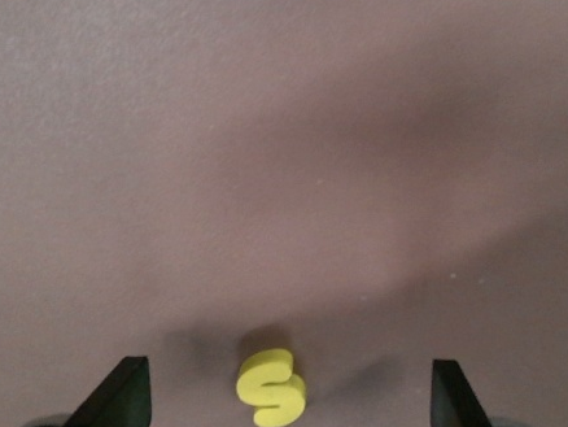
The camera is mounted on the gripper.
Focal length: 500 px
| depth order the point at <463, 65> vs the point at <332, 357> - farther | The point at <332, 357> |
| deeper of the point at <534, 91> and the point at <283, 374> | The point at <283, 374> |
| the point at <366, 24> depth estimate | 140mm |
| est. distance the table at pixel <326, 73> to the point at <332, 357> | 93mm |
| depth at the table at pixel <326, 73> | 145mm |
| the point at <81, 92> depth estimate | 151mm |
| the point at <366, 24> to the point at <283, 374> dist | 112mm |
